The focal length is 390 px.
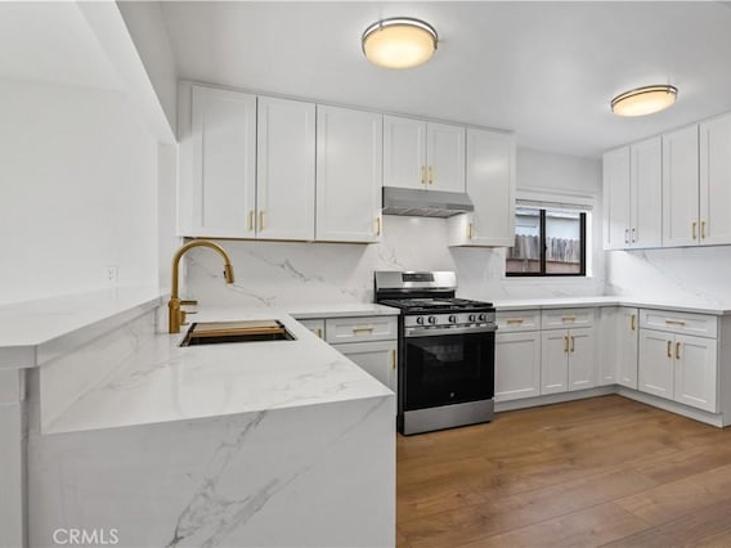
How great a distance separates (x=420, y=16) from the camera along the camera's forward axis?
75.5 inches

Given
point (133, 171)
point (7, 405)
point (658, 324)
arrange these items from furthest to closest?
point (658, 324)
point (133, 171)
point (7, 405)

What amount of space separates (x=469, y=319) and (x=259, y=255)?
5.59ft

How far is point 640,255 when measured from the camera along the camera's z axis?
4.06m

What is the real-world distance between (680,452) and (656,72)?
2447 millimetres

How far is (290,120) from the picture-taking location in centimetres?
286

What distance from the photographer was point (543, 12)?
1.87 m

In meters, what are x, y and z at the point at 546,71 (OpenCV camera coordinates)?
(1.14, -1.27, 2.44)

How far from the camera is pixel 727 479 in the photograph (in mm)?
2175

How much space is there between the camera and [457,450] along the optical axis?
257cm

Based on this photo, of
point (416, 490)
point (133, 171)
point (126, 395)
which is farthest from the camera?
point (133, 171)

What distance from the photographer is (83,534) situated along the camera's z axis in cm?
67

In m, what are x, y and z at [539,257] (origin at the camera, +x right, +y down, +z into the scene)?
(1.87, -0.17, 4.18)

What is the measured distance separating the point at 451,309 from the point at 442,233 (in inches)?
37.1

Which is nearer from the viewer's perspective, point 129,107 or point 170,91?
point 170,91

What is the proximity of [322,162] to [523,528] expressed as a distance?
8.26 feet

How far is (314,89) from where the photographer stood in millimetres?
2762

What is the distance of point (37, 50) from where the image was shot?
7.46ft

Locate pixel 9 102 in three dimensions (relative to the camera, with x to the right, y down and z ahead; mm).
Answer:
(-2265, -1096, 2584)

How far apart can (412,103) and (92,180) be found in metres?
2.28

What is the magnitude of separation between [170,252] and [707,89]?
3728mm

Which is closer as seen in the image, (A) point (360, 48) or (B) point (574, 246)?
(A) point (360, 48)

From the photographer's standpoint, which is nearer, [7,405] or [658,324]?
[7,405]
